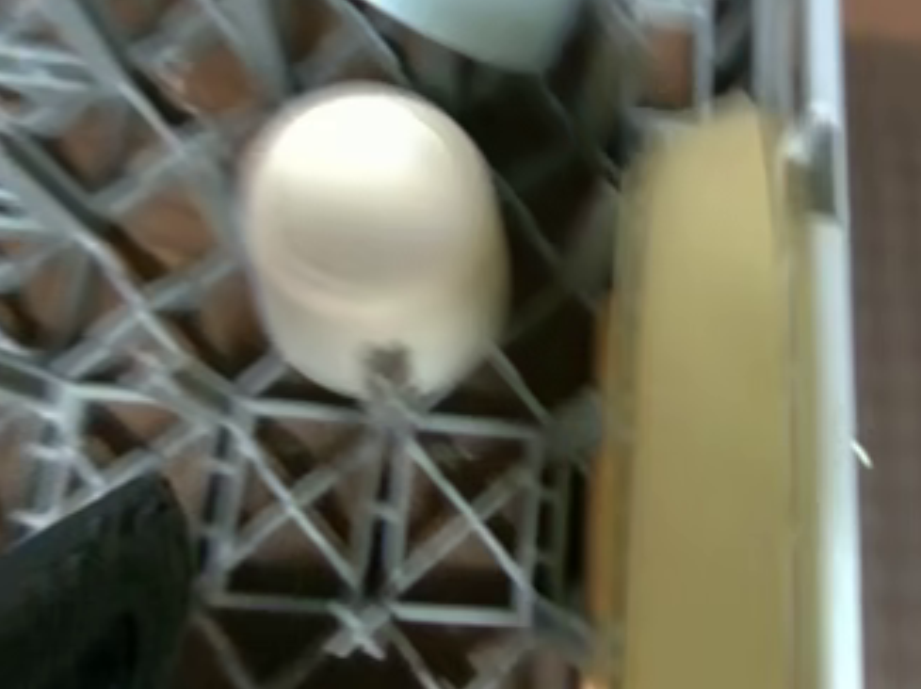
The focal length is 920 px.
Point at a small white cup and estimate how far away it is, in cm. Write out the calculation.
Position in the image: (371, 210)
Opposite edges: (340, 84), (407, 385)
Size in the image = sqrt((407 - 340)^2 + (385 - 84)^2) = 308 px
Physical size: about 7.5 cm
Distance from the camera = focal length * physical size / size in the image = 920 * 7.5 / 308 = 22.4 cm
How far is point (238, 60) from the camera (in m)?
0.324
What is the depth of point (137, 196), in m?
0.299
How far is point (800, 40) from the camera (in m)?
0.260
